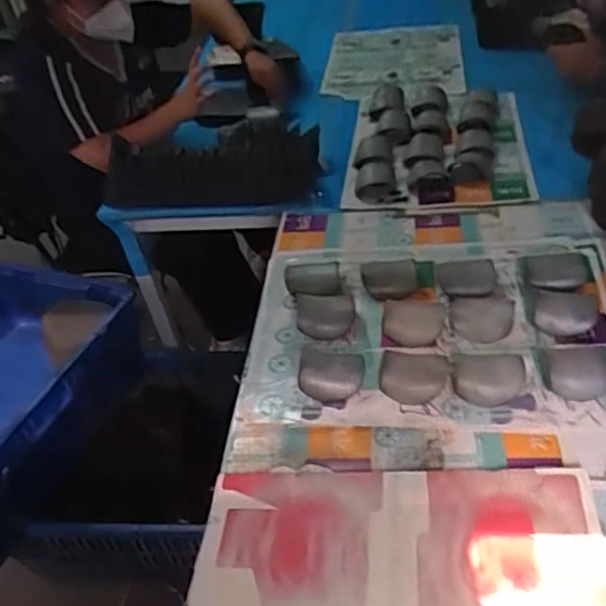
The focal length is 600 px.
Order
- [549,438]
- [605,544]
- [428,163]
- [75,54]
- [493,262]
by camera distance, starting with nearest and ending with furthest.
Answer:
[605,544] < [549,438] < [493,262] < [428,163] < [75,54]

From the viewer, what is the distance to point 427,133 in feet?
4.833

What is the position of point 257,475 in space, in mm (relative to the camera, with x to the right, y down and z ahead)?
(-60, 229, 773)

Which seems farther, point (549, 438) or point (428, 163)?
point (428, 163)

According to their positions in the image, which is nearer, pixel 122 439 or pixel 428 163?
pixel 428 163

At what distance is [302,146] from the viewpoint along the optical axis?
4.594 feet

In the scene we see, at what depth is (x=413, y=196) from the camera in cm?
128.2

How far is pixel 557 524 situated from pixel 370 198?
2.636 ft

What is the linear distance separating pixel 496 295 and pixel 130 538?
862 millimetres

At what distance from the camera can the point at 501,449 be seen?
0.758m

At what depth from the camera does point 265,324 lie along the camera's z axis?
101.3 cm

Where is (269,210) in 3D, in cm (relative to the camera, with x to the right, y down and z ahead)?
(-6.9, -19.6, 132.9)

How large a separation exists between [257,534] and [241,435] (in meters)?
0.160

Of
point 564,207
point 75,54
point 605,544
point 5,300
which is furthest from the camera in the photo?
point 75,54

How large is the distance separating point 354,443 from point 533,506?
0.793 ft

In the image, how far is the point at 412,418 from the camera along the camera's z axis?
812 millimetres

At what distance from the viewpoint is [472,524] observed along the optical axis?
67.4cm

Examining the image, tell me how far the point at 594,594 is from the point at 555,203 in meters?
0.813

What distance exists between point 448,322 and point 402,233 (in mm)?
300

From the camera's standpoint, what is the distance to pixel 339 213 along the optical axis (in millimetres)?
1254

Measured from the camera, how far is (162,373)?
5.427 ft

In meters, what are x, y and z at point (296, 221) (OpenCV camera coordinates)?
(-0.012, -0.163, 1.250)

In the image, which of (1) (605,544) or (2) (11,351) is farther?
(2) (11,351)
